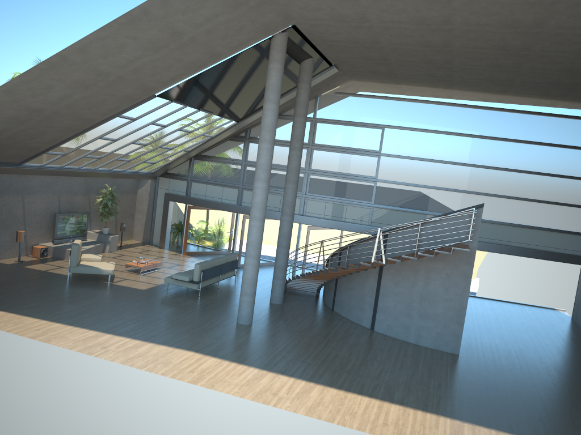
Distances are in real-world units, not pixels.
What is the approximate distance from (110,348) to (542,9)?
32.6 ft

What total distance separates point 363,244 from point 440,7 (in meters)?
6.25

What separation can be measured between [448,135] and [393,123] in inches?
73.3

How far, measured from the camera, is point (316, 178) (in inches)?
706

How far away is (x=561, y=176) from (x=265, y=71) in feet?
33.6

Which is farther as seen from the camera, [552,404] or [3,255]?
[3,255]

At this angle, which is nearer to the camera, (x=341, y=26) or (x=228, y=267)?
(x=341, y=26)

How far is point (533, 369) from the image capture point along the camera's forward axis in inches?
458

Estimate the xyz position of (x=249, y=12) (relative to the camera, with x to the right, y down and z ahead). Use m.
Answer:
(-0.82, -4.13, 10.14)

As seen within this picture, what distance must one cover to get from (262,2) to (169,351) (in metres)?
7.12

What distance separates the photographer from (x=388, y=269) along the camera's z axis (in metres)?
12.7

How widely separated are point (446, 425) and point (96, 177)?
14.0 m

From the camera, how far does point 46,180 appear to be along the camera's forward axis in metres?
16.6

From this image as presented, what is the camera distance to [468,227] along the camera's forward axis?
38.4 ft

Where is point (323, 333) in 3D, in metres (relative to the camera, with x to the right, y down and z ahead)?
(0.81, 2.82, 12.25)

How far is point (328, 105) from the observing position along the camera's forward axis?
58.0 ft

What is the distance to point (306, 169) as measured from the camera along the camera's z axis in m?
18.0

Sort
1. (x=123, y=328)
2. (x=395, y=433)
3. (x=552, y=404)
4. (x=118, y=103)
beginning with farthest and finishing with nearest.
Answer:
(x=118, y=103), (x=123, y=328), (x=552, y=404), (x=395, y=433)

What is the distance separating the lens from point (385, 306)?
12753 mm

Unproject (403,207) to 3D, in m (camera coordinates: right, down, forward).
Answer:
(3.86, -0.36, 17.26)

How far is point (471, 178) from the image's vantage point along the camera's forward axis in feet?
55.2

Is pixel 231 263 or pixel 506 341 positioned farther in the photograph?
pixel 231 263

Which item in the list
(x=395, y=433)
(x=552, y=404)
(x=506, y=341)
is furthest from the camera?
(x=506, y=341)
